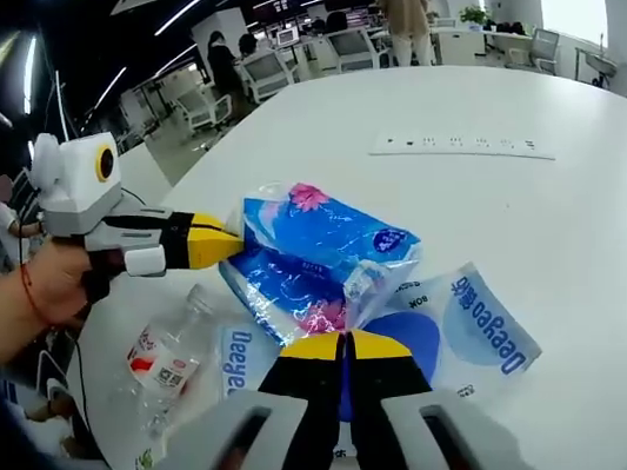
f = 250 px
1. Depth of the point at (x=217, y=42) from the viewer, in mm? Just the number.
2341
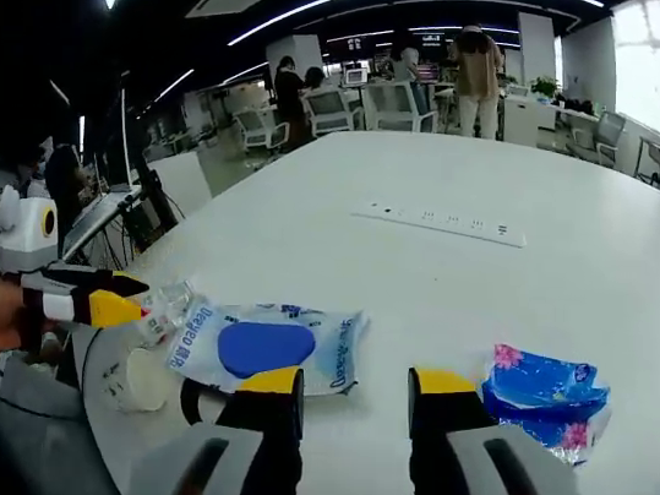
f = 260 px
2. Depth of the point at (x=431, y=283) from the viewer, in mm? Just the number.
292
